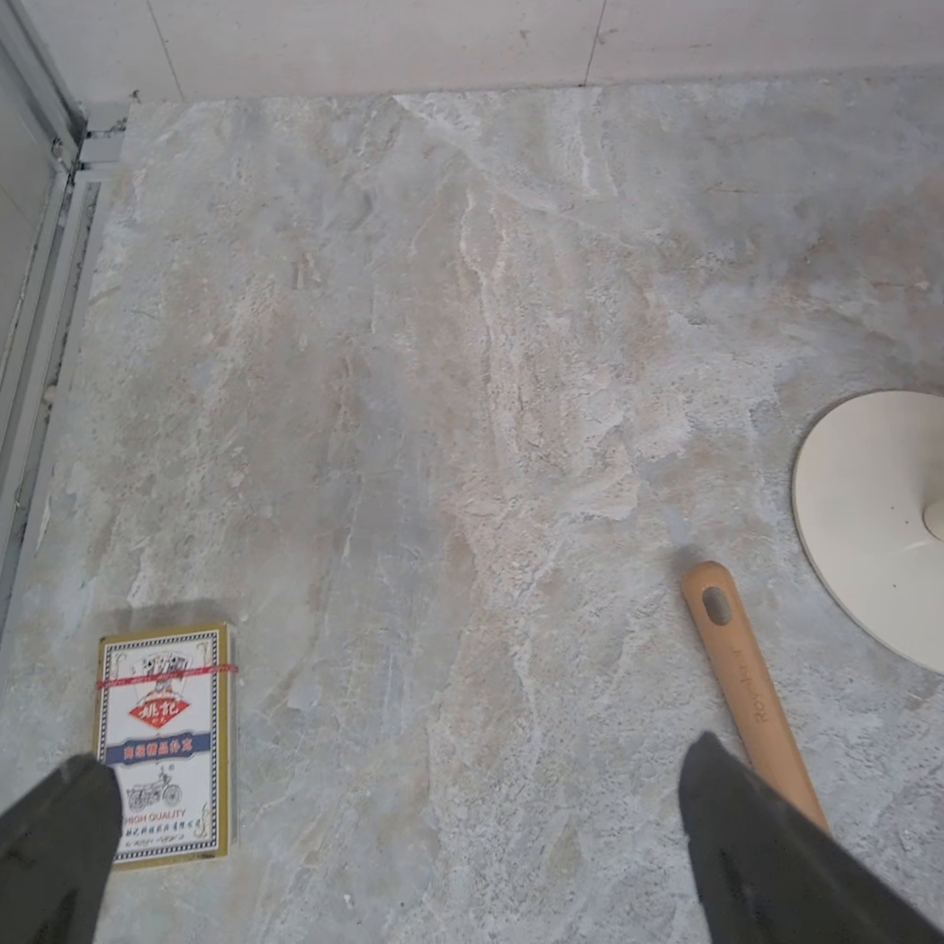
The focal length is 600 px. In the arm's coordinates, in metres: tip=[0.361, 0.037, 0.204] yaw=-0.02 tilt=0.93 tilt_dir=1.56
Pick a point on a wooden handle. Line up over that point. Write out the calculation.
Wooden handle: at (707, 586)
Going straight down, the gripper lands at: (411, 757)
Error right in the picture ~ 0.137 m
Error up in the picture ~ 0.066 m
Picture right, in the arm's axes = (cos(yaw), sin(yaw)) = (cos(-0.02), sin(-0.02)) = (1.000, -0.020)
Picture up, in the arm's axes = (-sin(yaw), cos(yaw)) = (0.020, 1.000)
Move = error right * picture right + error up * picture up = 0.137 * (1.000, -0.020) + 0.066 * (0.020, 1.000) = (0.138, 0.063) m
New position = tip + move = (0.361, 0.037) + (0.138, 0.063) = (0.499, 0.100) m
Distance to move = sqrt(0.138**2 + 0.063**2) = 0.152 m
Lined up already (within 0.02 m)? 0.152 >= 0.02, so no
